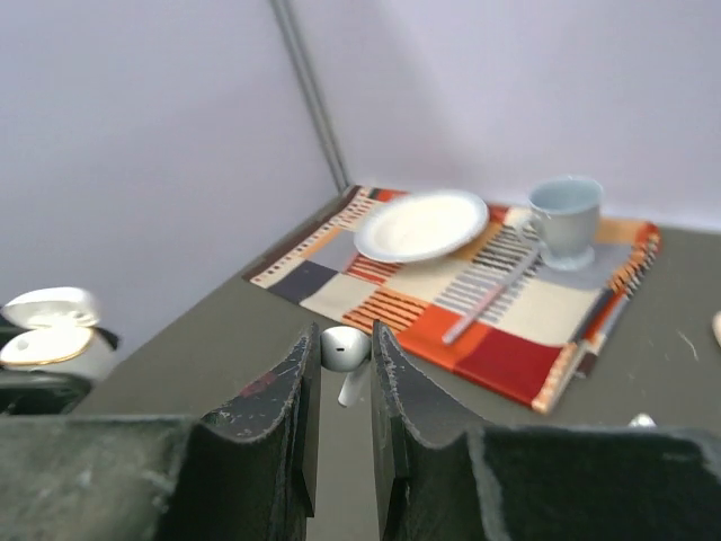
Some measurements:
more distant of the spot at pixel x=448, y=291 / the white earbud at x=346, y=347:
the spot at pixel x=448, y=291
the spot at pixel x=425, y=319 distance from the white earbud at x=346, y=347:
45.2 centimetres
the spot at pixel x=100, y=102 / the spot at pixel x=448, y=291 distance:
57.7 centimetres
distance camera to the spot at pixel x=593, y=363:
44.4 centimetres
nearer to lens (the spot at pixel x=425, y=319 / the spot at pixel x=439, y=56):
the spot at pixel x=425, y=319
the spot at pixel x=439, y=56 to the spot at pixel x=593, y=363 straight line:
50.3 centimetres
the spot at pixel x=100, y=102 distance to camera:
64.6 centimetres
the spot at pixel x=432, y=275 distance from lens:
63.4 centimetres
